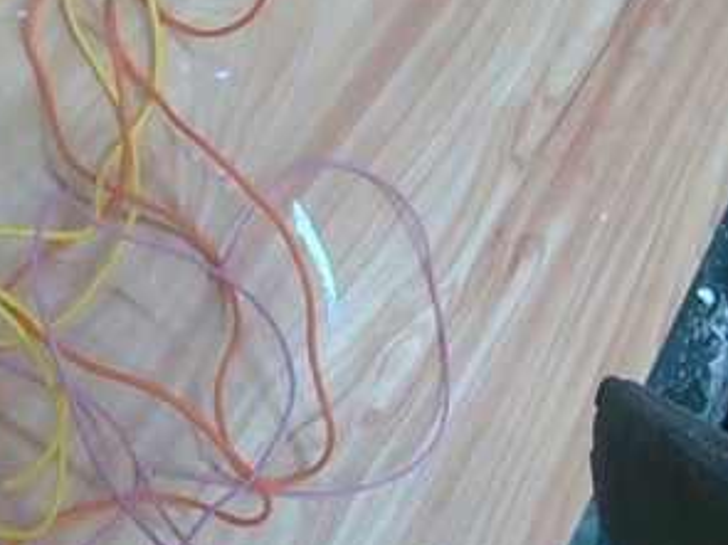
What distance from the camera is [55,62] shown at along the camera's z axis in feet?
0.873

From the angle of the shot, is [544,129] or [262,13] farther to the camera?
[544,129]

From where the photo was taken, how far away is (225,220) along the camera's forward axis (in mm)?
281

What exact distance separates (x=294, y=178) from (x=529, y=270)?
7.9 cm

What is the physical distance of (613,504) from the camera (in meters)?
0.142

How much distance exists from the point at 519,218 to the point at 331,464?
0.314ft

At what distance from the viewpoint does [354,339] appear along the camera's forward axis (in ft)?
0.961

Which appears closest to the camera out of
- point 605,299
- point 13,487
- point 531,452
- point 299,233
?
point 13,487

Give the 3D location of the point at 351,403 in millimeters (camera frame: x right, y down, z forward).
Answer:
(-4, 35, 290)

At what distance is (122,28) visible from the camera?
0.275 m

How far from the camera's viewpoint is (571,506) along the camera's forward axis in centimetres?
31.7

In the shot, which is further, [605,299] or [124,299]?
[605,299]

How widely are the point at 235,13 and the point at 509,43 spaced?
90mm

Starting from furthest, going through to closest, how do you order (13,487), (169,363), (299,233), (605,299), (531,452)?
(605,299) > (531,452) > (299,233) > (169,363) > (13,487)

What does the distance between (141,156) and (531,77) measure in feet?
0.424

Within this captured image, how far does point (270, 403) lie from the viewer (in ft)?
0.915

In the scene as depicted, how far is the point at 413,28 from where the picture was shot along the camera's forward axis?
317 mm

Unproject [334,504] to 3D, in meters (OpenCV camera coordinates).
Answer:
(-0.008, 0.061, 0.283)

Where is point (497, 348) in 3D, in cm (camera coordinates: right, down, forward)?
(3.8, 2.2, 31.4)

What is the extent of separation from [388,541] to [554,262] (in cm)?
9.9

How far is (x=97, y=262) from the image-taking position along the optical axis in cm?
26.3

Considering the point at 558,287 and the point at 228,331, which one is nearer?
the point at 228,331
